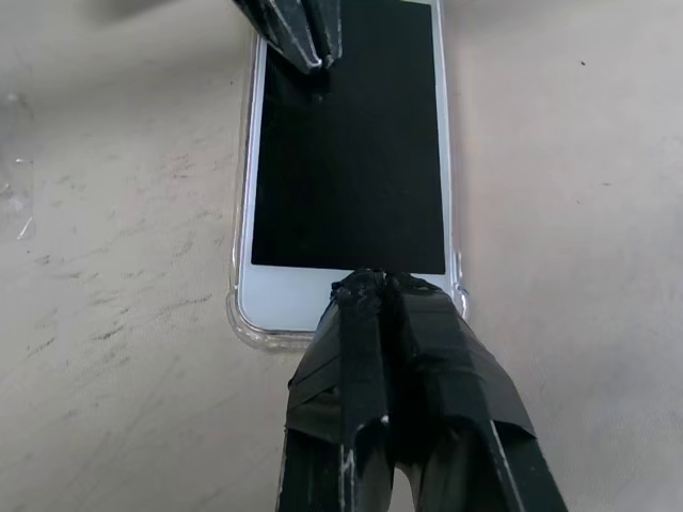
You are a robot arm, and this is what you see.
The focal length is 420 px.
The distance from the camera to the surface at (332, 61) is 11.9cm.
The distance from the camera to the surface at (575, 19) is 12.9cm.
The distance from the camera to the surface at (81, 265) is 10.8cm.
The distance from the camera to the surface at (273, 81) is 11.8cm.
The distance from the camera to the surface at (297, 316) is 10.5cm.
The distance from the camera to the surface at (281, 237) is 11.0cm.
